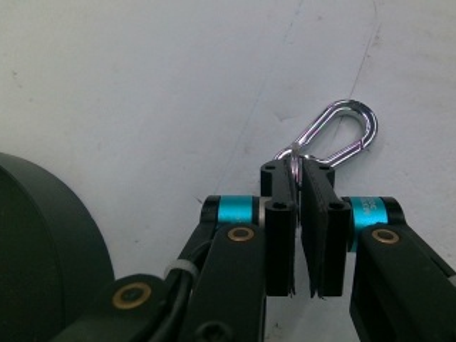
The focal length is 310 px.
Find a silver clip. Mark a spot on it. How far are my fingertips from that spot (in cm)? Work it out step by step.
Where the fingertips would meet: at (291, 191), depth ~ 11.4 cm
Silver clip: at (345, 107), depth ~ 12.8 cm
Forward = object depth - fingertip depth = 12.8 - 11.4 = 1.4 cm
Right of the fingertips ~ 2.4 cm
Down from the fingertips ~ -3.4 cm
Distance = sqrt(forward**2 + right**2 + down**2) = sqrt(1.4**2 + 2.4**2 + (-3.4)**2) = 4.4 cm
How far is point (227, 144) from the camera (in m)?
0.129
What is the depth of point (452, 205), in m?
0.117
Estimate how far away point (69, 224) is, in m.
0.106
